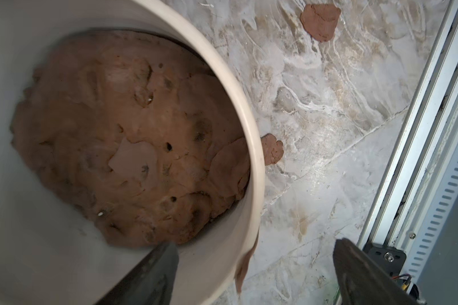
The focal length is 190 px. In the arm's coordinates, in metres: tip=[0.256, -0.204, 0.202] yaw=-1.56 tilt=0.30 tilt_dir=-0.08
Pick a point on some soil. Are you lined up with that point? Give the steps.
Soil: at (119, 141)
Going straight down, the gripper lands at: (255, 229)
Offset right in the image ~ -0.109 m
Offset up in the image ~ 0.040 m
Image right, in the arm's axes = (cos(yaw), sin(yaw)) = (cos(-1.56), sin(-1.56)) = (0.011, -1.000)
Image up, in the arm's axes = (-sin(yaw), cos(yaw)) = (1.000, 0.011)
Move = offset right * image right + offset up * image up = -0.109 * (0.011, -1.000) + 0.040 * (1.000, 0.011) = (0.039, 0.109) m
Goal = tip + move = (0.256, -0.204) + (0.039, 0.109) = (0.295, -0.095) m
Length of the move = sqrt(0.039**2 + 0.109**2) = 0.116 m
Lined up (within 0.02 m)? 0.116 >= 0.02, so no
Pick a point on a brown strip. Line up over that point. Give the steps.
Brown strip: at (243, 268)
Going straight down, the gripper lands at: (255, 229)
Offset right in the image ~ -0.007 m
Offset up in the image ~ -0.025 m
Image right, in the arm's axes = (cos(yaw), sin(yaw)) = (cos(-1.56), sin(-1.56)) = (0.011, -1.000)
Image up, in the arm's axes = (-sin(yaw), cos(yaw)) = (1.000, 0.011)
Move = offset right * image right + offset up * image up = -0.007 * (0.011, -1.000) + (-0.025) * (1.000, 0.011) = (-0.025, 0.007) m
Goal = tip + move = (0.256, -0.204) + (-0.025, 0.007) = (0.231, -0.197) m
Length of the move = sqrt((-0.025)**2 + 0.007**2) = 0.026 m
Lined up before moving (within 0.02 m)? 0.026 >= 0.02, so no
